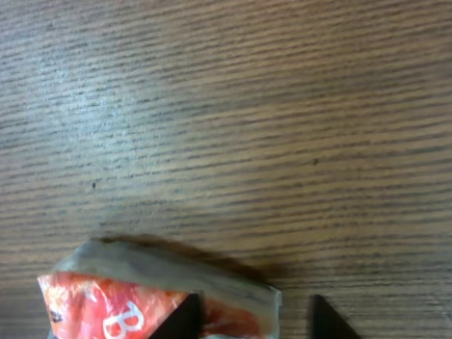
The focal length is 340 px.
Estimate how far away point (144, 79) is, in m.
0.109
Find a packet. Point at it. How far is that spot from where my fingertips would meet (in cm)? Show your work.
Where the fingertips would meet: pixel (254, 310), depth: about 9.5 cm
Packet: pixel (116, 286), depth: about 9.8 cm
Ahead = object depth - fingertip depth = 9.8 - 9.5 = 0.3 cm
Right of the fingertips: about -4.0 cm
Down from the fingertips: about -0.6 cm
Straight-line distance = sqrt(ahead^2 + right^2 + down^2) = sqrt(0.3^2 + (-4.0)^2 + (-0.6)^2) = 4.1 cm
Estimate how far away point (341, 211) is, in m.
0.106
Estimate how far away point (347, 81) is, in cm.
9.8
